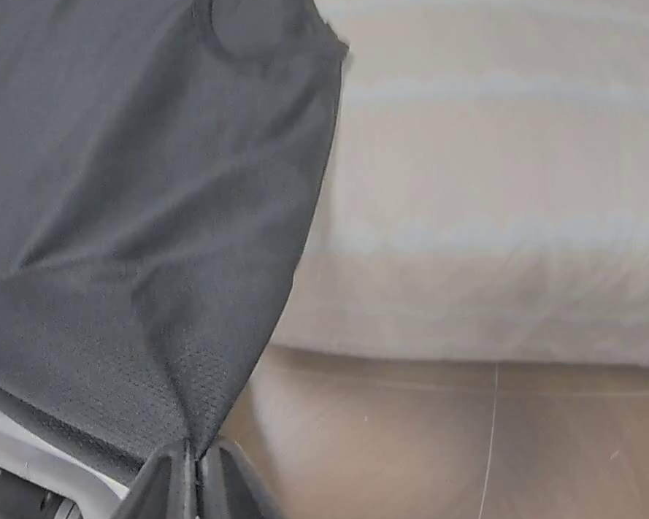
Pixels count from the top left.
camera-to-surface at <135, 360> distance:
11.6 cm.
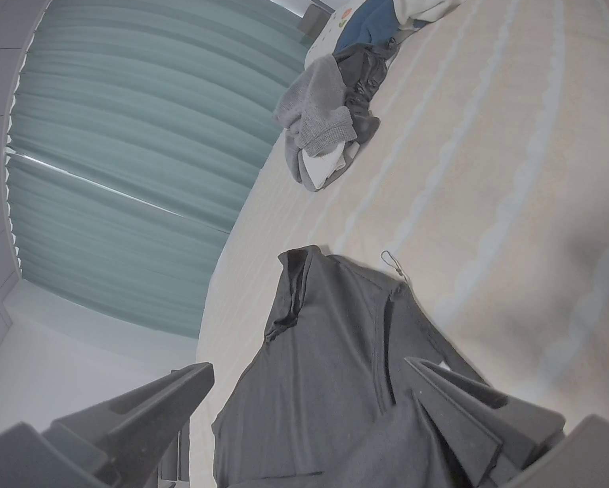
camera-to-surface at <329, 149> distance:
29.6 cm.
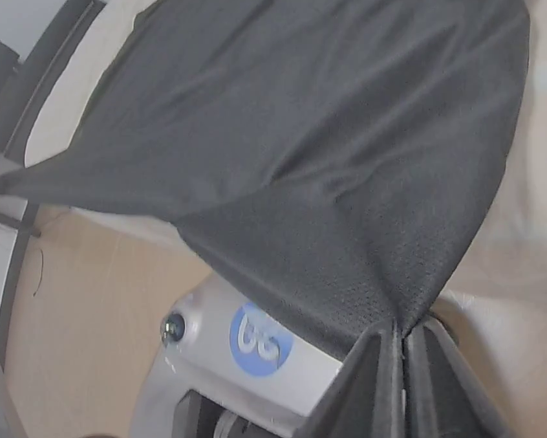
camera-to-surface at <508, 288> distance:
16.8 cm.
